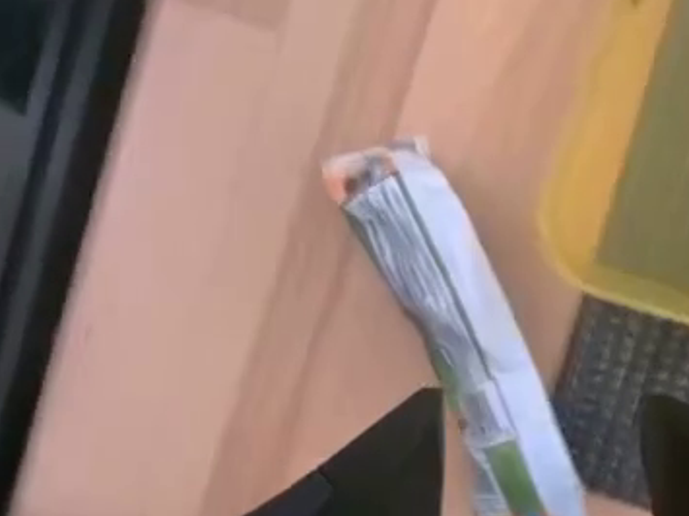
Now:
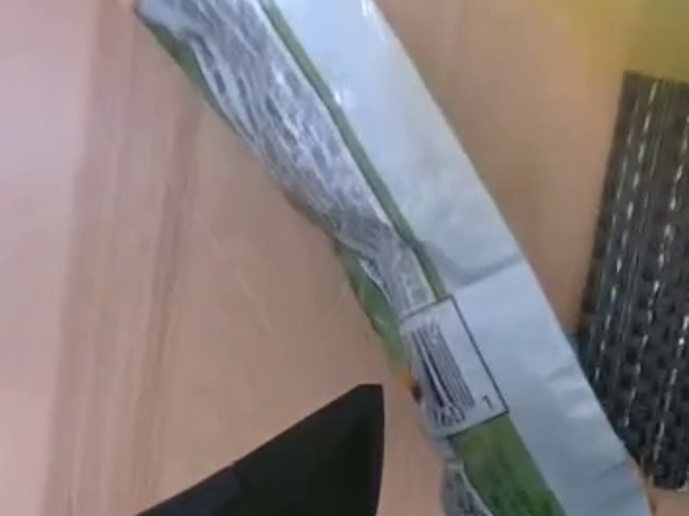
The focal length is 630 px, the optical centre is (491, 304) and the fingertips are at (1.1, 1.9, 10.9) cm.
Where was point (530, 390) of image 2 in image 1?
[529, 428]
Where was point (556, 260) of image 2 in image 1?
[546, 365]
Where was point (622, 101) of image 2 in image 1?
[582, 303]
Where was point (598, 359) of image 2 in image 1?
[564, 418]
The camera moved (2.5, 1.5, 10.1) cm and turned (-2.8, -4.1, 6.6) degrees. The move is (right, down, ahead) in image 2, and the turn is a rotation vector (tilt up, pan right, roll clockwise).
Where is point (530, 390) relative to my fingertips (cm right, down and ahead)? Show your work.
Same point in image 1: (529, 428)
Lens distortion: small
Without the rotation = (529, 428) rotated by (2.8, 4.1, -6.6) degrees = (586, 389)
Parallax in x = 586 - 530 = 56 px
Pixels from centre = 586 - 491 = 95 px
Depth = (focal length * move right - pixels from centre * move ahead) / parallax = (630 * 2.5 - 95 * 10.1) / 56 = (1575 - 959.5) / 56 = 615.5 / 56 = 11.0 cm
Right of the camera = (x - centre x) * depth / focal length = (530 - 491) * 11.0 / 630 = 0.7 cm
Down from the camera = (y - centre y) * depth / focal length = (390 - 304) * 11.0 / 630 = 1.5 cm
From the fingertips = (right, down, depth) - fingertips = (0.7, 1.5, 11.0) - (1.1, 1.9, 10.9) = (-0.4, -0.4, 0.1) cm
Between the fingers? yes
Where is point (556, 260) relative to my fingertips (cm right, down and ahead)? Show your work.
Same point in image 1: (546, 365)
Lens distortion: small
Without the rotation = (546, 365) rotated by (2.8, 4.1, -6.6) degrees = (596, 325)
Parallax in y = 325 - 260 = 65 px
Pixels from centre = 325 - 304 = 21 px
Depth = (focal length * move down - pixels from centre * move ahead) / parallax = (630 * 1.5 - 21 * 10.1) / 65 = (945 - 212.1) / 65 = 732.9 / 65 = 11.3 cm
Right of the camera = (x - centre x) * depth / focal length = (556 - 491) * 11.3 / 630 = 1.2 cm
Down from the camera = (y - centre y) * depth / focal length = (260 - 304) * 11.3 / 630 = -0.8 cm
From the fingertips = (right, down, depth) - fingertips = (1.2, -0.8, 11.3) - (1.1, 1.9, 10.9) = (0.1, -2.7, 0.4) cm
Between the fingers? no
